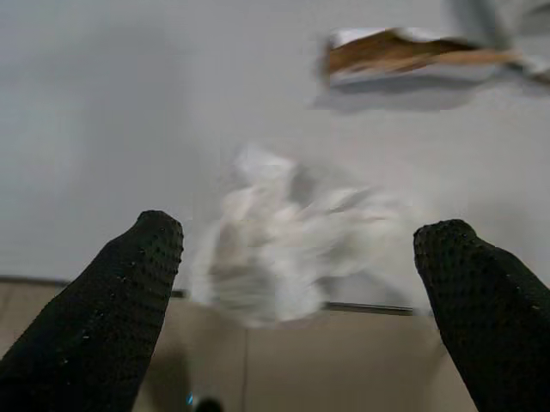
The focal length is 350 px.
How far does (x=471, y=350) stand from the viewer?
2.94 inches

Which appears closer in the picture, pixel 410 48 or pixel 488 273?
pixel 488 273

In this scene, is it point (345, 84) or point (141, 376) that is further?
point (345, 84)

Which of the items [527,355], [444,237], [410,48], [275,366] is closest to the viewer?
[527,355]

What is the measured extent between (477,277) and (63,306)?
81 millimetres

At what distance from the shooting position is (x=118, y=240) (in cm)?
8.0

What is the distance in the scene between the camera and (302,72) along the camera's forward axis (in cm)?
20.7

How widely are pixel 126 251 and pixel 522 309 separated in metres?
0.078

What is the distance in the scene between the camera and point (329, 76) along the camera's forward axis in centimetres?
22.1

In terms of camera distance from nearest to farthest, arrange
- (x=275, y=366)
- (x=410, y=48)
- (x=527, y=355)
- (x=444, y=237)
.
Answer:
1. (x=527, y=355)
2. (x=444, y=237)
3. (x=410, y=48)
4. (x=275, y=366)

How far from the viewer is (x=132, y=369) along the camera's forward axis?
0.230 ft

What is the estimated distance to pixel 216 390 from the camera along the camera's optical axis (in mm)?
820

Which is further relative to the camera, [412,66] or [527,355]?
[412,66]

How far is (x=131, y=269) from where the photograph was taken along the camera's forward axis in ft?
0.227

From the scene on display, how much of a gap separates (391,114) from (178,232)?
157mm

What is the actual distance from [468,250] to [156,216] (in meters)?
0.077

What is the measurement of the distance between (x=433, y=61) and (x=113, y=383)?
0.215 metres

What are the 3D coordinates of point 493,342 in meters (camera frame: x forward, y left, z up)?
(0.069, -0.043, -0.028)

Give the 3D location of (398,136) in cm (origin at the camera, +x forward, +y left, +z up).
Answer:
(21.0, -7.4, 3.9)

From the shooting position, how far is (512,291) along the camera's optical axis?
67 mm

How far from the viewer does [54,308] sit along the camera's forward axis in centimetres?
6.1

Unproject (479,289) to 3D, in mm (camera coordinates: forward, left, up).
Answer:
(73, -43, -18)
